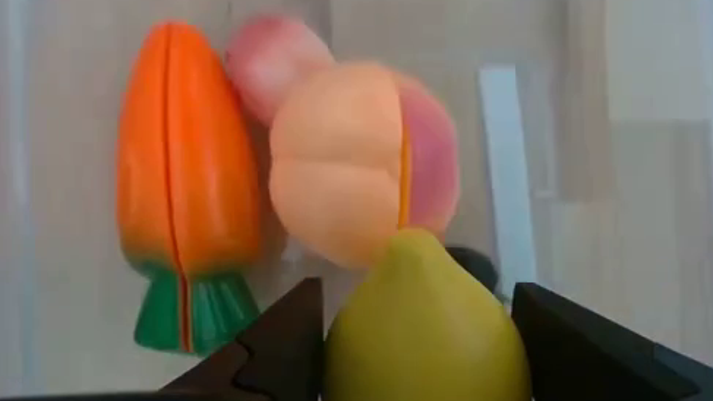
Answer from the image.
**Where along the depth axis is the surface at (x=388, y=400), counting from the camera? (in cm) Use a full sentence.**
The surface at (x=388, y=400) has a depth from the camera of 8.1 centimeters.

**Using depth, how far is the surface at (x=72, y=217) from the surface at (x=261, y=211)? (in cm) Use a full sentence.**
The distance of the surface at (x=72, y=217) from the surface at (x=261, y=211) is about 6.8 centimeters.

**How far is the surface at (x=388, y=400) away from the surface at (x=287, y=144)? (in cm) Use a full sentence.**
The segment joining the surface at (x=388, y=400) and the surface at (x=287, y=144) has a length of 6.4 centimeters.

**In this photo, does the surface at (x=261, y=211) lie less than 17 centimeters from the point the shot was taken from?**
Yes.

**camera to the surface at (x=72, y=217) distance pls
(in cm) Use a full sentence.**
Measured from the camera, the surface at (x=72, y=217) is 15.4 centimeters away.

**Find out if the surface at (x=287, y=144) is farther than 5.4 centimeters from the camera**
Yes.

